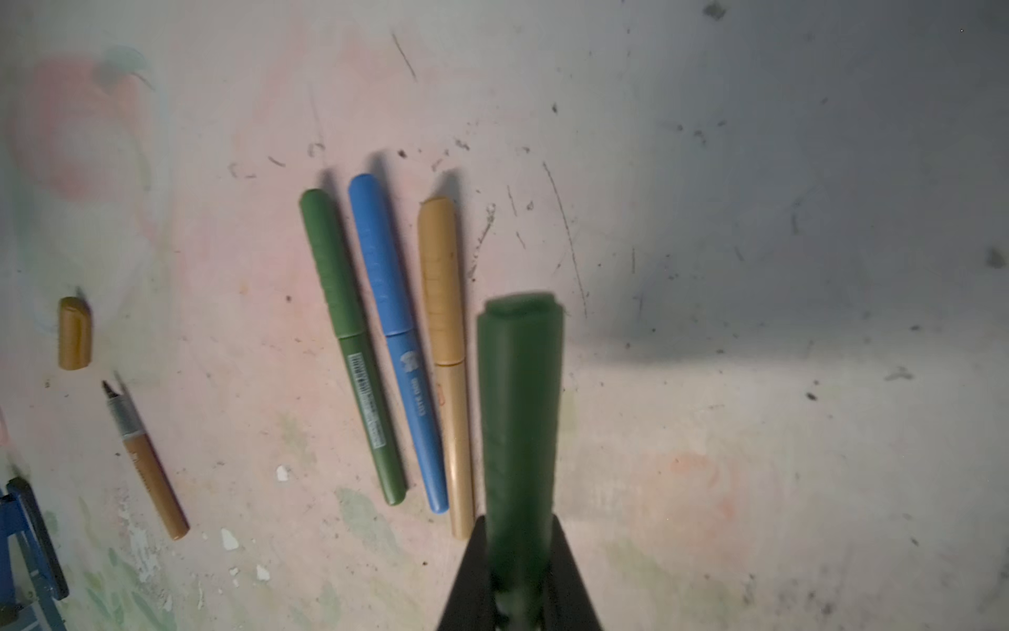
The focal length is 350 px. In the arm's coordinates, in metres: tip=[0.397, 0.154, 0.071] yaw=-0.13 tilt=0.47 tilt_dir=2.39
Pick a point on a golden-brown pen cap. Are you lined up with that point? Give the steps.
Golden-brown pen cap: pixel (436, 224)
Where the gripper would land: (561, 437)
Error right in the picture ≈ -0.044 m
Error up in the picture ≈ 0.077 m
Picture right, in the arm's axes = (cos(yaw), sin(yaw)) = (cos(-0.13), sin(-0.13)) = (0.992, -0.130)
Picture up, in the arm's axes = (-sin(yaw), cos(yaw)) = (0.130, 0.992)
Move = error right × picture right + error up × picture up = -0.044 × (0.992, -0.130) + 0.077 × (0.130, 0.992) = (-0.034, 0.082) m
Target = tip + move = (0.397, 0.154) + (-0.034, 0.082) = (0.363, 0.236) m
Distance to move = √((-0.034)² + 0.082²) = 0.089 m
Lined up (within 0.02 m)? 0.089 ≥ 0.02, so no
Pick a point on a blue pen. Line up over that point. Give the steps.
Blue pen: pixel (373, 222)
Where the gripper would land: (561, 437)
Error right in the picture ≈ -0.075 m
Error up in the picture ≈ 0.079 m
Picture right, in the arm's axes = (cos(yaw), sin(yaw)) = (cos(-0.13), sin(-0.13)) = (0.992, -0.130)
Picture up, in the arm's axes = (-sin(yaw), cos(yaw)) = (0.130, 0.992)
Move = error right × picture right + error up × picture up = -0.075 × (0.992, -0.130) + 0.079 × (0.130, 0.992) = (-0.064, 0.088) m
Target = tip + move = (0.397, 0.154) + (-0.064, 0.088) = (0.333, 0.242) m
Distance to move = √((-0.064)² + 0.088²) = 0.109 m
Already lined up (within 0.02 m)? 0.109 ≥ 0.02, so no
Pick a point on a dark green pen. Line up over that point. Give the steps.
Dark green pen: pixel (323, 231)
Where the gripper would land: (561, 437)
Error right in the picture ≈ -0.102 m
Error up in the picture ≈ 0.075 m
Picture right, in the arm's axes = (cos(yaw), sin(yaw)) = (cos(-0.13), sin(-0.13)) = (0.992, -0.130)
Picture up, in the arm's axes = (-sin(yaw), cos(yaw)) = (0.130, 0.992)
Move = error right × picture right + error up × picture up = -0.102 × (0.992, -0.130) + 0.075 × (0.130, 0.992) = (-0.091, 0.088) m
Target = tip + move = (0.397, 0.154) + (-0.091, 0.088) = (0.306, 0.242) m
Distance to move = √((-0.091)² + 0.088²) = 0.127 m
Already lined up (within 0.02 m)? 0.127 ≥ 0.02, so no
